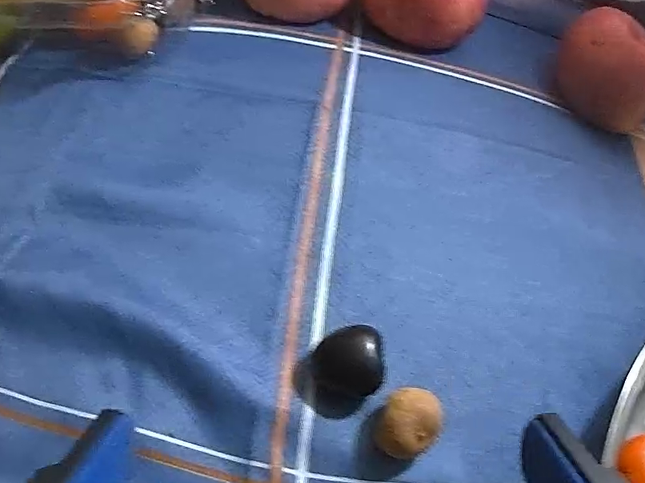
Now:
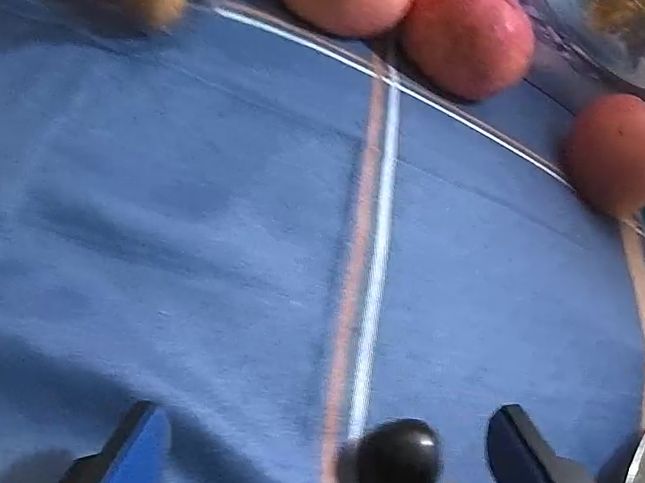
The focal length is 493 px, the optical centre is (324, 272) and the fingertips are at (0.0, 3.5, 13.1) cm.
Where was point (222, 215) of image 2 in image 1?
[192, 180]
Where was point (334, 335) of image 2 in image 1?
[293, 261]
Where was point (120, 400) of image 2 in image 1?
[109, 320]
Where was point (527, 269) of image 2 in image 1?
[503, 189]
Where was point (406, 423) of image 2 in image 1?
[354, 329]
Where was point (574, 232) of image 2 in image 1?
[563, 150]
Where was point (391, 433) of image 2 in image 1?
[340, 337]
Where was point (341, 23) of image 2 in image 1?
[296, 11]
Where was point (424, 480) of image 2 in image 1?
[370, 379]
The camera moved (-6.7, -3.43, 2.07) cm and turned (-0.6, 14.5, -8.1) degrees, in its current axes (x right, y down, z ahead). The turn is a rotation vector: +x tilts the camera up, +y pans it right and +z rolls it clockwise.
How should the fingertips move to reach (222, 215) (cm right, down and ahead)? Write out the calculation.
Match in image 1: (192, 180)
Lens distortion: small
Without the rotation = (192, 180) rotated by (0.6, -14.5, 8.1) degrees = (62, 136)
Parallax in x = 62 − 222 = -160 px
Pixels from centre = 62 − 324 = -262 px
Depth = (focal length × move right − pixels from centre × move ahead) ÷ parallax = (493 × (-6.7) − (-262) × 2.07) ÷ (-160) = (-3303.1 − (-542.34)) ÷ (-160) = -2760.76 ÷ (-160) = 17.3 cm
Right of the camera = (x − centre x) × depth ÷ focal length = (222 − 324) × 17.3 ÷ 493 = -3.6 cm
Down from the camera = (y − centre y) × depth ÷ focal length = (215 − 272) × 17.3 ÷ 493 = -2.0 cm
From the fingertips = (right, down, depth) − fingertips = (-3.6, -2.0, 17.3) − (0.0, 3.5, 13.1) = (-3.6, -5.5, 4.2) cm
Is that point where the fingertips would close? no
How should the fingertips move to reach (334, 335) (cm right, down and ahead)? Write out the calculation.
Match in image 1: (293, 261)
Lens distortion: small
Without the rotation = (293, 261) rotated by (0.6, -14.5, 8.1) degrees = (166, 242)
Parallax in x = 166 − 334 = -168 px
Pixels from centre = 166 − 324 = -158 px
Depth = (focal length × move right − pixels from centre × move ahead) ÷ parallax = (493 × (-6.7) − (-158) × 2.07) ÷ (-168) = (-3303.1 − (-327.06)) ÷ (-168) = -2976.04 ÷ (-168) = 17.7 cm
Right of the camera = (x − centre x) × depth ÷ focal length = (334 − 324) × 17.7 ÷ 493 = 0.4 cm
Down from the camera = (y − centre y) × depth ÷ focal length = (335 − 272) × 17.7 ÷ 493 = 2.3 cm
From the fingertips = (right, down, depth) − fingertips = (0.4, 2.3, 17.7) − (0.0, 3.5, 13.1) = (0.4, -1.2, 4.6) cm
Is that point where the fingertips would close? no
